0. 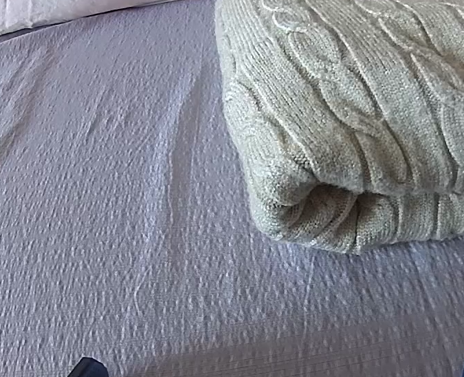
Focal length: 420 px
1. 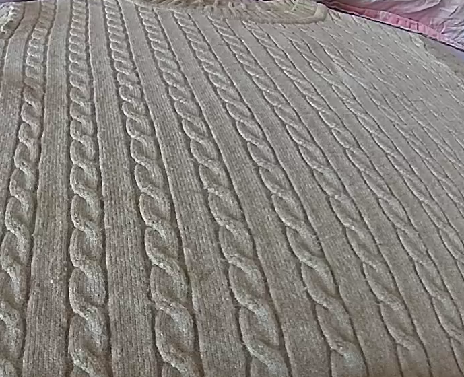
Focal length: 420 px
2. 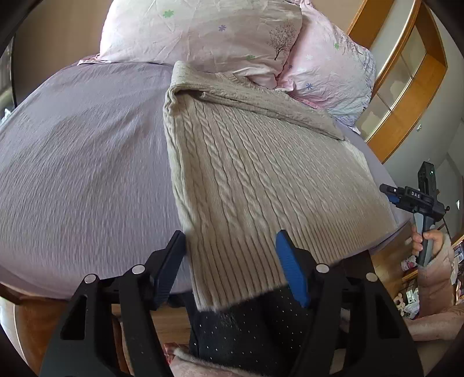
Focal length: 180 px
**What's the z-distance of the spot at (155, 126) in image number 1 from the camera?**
0.196 metres.

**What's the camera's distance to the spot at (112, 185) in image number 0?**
0.161 metres.

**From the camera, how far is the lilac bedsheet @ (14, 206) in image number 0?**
0.158 metres.

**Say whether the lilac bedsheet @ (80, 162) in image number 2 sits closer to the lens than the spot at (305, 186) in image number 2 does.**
Yes.

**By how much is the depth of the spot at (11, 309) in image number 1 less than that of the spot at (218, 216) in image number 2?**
0.031 metres.

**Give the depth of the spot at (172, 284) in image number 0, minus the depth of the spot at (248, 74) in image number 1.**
-0.131 metres.

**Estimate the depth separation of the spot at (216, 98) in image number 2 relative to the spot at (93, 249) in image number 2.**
0.178 metres.

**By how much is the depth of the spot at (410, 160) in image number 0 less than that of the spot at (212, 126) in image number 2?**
0.112 metres.

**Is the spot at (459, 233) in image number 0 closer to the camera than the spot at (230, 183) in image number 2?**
Yes.

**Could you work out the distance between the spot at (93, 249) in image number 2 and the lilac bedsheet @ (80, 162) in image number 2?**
0.087 metres.

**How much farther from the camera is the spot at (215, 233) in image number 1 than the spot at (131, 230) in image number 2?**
0.037 metres.

